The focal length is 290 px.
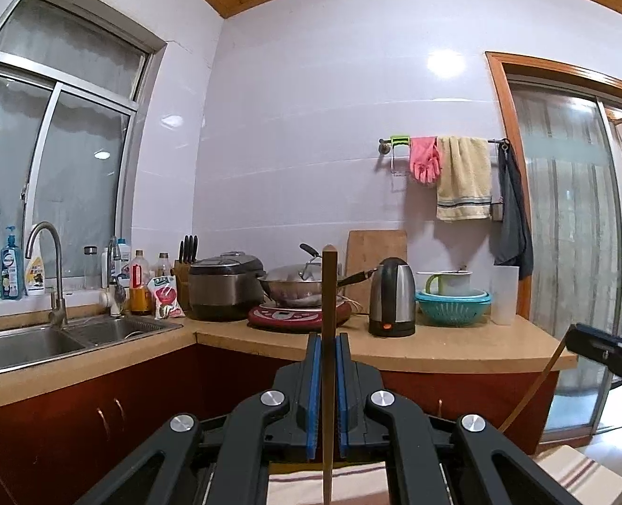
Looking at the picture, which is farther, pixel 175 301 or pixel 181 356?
pixel 175 301

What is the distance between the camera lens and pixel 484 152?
3.280ft

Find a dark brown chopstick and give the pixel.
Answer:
(327, 381)

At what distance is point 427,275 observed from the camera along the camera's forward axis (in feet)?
3.24

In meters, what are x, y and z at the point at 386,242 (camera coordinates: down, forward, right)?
(-0.044, 1.204, 0.318)

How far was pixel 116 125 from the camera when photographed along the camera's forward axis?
4.183ft

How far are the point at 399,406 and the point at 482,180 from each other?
1.20m

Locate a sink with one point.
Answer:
[22,343]

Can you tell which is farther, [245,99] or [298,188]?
[245,99]

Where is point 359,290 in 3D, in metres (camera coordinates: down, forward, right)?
(0.155, 1.181, 0.199)

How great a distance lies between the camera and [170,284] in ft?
3.66

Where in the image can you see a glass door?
(574, 249)

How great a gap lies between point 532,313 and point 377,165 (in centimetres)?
110.6

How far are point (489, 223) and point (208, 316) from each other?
1200 mm

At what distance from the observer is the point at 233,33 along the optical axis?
165.6cm

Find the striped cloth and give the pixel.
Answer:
(583, 484)

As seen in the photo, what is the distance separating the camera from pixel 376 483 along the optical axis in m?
0.42

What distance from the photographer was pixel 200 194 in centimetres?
164.8

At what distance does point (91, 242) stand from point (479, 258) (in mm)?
1818

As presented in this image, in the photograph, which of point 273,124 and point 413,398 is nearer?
point 413,398

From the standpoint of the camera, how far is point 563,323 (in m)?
1.09
